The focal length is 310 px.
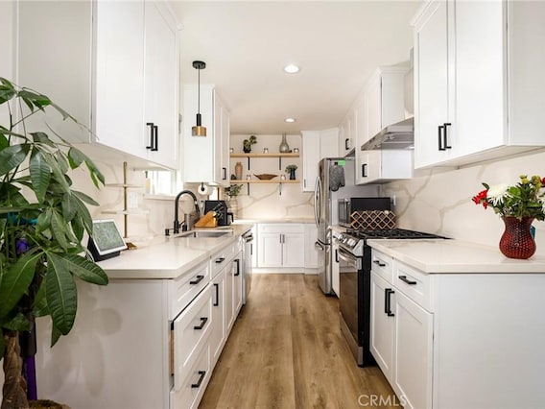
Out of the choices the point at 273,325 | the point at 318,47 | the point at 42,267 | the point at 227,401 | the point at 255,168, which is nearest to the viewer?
the point at 42,267

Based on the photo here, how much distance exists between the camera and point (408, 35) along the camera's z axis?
2255 millimetres

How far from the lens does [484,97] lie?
138 cm

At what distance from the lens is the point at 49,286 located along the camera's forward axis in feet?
2.64

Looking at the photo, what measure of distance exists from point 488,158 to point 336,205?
7.04 feet

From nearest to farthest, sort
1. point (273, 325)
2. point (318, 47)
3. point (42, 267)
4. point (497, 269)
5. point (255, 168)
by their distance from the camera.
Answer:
point (42, 267) < point (497, 269) < point (318, 47) < point (273, 325) < point (255, 168)

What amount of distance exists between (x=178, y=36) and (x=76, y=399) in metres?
2.16

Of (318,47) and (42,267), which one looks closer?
(42,267)

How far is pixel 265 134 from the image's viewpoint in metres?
5.63

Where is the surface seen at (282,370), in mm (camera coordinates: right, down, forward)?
(73, 1156, 2136)

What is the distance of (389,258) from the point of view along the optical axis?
6.05ft

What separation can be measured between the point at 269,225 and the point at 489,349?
3829 mm

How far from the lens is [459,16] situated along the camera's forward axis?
5.13 feet

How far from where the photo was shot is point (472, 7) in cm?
145

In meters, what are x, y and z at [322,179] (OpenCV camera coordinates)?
(0.67, -0.34, 4.05)

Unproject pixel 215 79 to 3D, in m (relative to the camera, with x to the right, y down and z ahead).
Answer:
(-0.57, -1.27, 3.12)

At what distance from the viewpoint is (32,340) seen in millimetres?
1064

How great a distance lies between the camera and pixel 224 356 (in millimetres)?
2338

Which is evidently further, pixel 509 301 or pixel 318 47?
pixel 318 47

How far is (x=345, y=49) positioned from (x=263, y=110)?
181cm

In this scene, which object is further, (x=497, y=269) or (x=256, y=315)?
(x=256, y=315)

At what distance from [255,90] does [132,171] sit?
66.8 inches

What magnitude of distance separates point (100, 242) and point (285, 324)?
6.50ft
